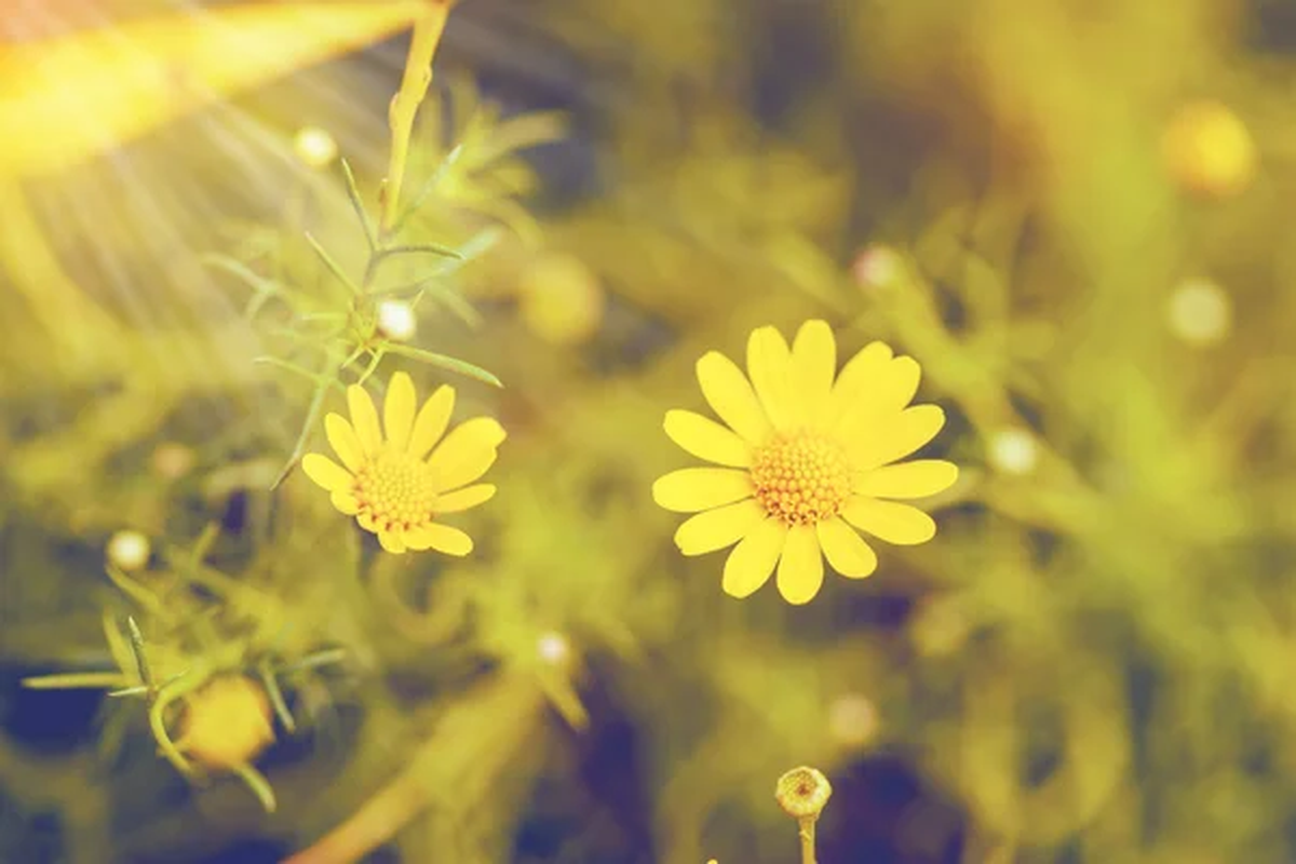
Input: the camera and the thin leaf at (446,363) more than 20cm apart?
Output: No
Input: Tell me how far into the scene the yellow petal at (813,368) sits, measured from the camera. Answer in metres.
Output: 0.12m
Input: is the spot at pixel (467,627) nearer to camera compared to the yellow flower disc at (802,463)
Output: No
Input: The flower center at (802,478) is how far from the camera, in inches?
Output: 5in
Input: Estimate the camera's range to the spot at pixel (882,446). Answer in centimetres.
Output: 12cm
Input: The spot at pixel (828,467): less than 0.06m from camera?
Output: No
